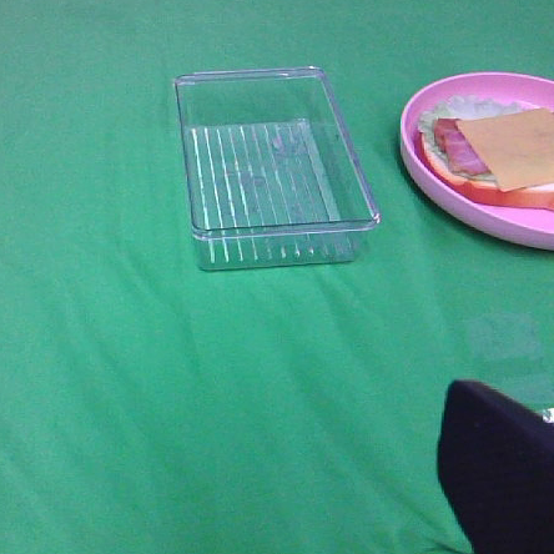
- the round pink plate at (545,230) left-right relation to gripper: Right
- the round pink plate at (545,230) forward offset from the fingertips along the approach axis: 32.6 centimetres
